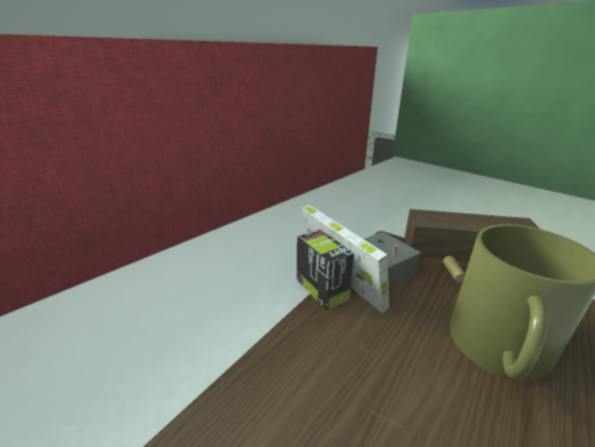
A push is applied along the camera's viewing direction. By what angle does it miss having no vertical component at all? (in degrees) 28
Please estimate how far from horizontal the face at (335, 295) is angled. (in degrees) 90
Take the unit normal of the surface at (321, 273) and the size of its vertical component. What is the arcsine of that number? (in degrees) 0
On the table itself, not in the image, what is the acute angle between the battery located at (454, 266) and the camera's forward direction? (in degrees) 2
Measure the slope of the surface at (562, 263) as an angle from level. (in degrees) 90
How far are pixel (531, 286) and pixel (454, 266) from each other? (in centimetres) 16.6
